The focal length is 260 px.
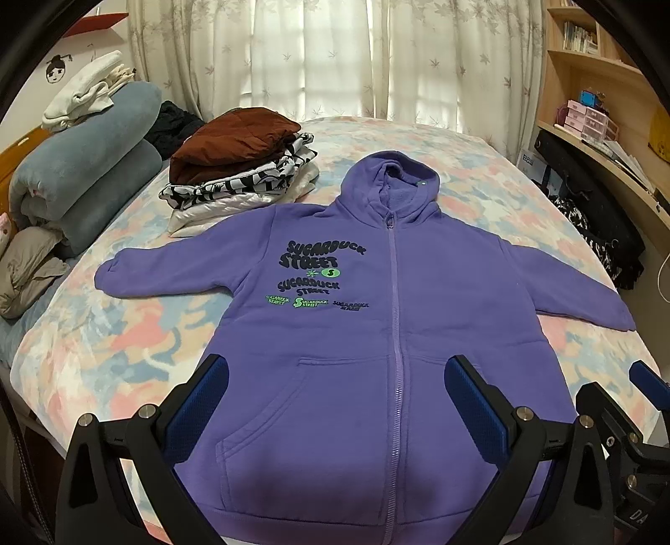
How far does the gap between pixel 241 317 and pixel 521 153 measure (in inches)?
61.77

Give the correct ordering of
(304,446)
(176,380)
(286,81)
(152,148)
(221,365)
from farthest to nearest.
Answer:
(286,81), (152,148), (176,380), (304,446), (221,365)

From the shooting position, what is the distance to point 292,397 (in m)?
0.249

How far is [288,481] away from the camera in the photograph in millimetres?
180

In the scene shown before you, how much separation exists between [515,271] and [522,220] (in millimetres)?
252

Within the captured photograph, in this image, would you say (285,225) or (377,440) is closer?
(377,440)

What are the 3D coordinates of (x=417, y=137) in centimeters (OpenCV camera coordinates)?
(35.4, -61.9, 91.5)

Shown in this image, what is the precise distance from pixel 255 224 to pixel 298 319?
215mm

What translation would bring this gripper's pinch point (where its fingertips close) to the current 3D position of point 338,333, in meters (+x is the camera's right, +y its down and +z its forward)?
(0.007, 0.026, 0.187)

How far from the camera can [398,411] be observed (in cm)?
23.1

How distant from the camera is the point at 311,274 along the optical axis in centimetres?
39.1

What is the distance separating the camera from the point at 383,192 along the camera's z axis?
0.549 m

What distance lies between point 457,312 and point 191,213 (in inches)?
20.78

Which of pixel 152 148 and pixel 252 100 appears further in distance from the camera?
pixel 252 100

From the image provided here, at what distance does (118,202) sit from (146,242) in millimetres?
370

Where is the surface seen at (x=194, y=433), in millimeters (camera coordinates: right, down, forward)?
(-49, 52, 70)

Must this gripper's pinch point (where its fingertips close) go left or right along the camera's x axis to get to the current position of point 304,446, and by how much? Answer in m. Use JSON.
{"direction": "left", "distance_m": 0.027}

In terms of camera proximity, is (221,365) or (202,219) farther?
(202,219)

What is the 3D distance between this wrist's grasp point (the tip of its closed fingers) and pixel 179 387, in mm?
78

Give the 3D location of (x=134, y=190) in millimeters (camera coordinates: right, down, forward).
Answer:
(-732, -345, 693)

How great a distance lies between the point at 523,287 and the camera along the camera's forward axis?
35.1 cm

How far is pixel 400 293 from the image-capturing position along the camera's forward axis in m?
0.365

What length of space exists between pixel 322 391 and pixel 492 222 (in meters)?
0.533

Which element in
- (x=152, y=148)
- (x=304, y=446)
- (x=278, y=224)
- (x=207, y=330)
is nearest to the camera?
(x=304, y=446)

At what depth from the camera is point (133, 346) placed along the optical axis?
29.4cm

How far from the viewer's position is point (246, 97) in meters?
1.116

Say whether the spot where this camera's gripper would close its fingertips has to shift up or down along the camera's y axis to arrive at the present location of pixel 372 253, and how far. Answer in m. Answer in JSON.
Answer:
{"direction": "up", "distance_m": 0.088}
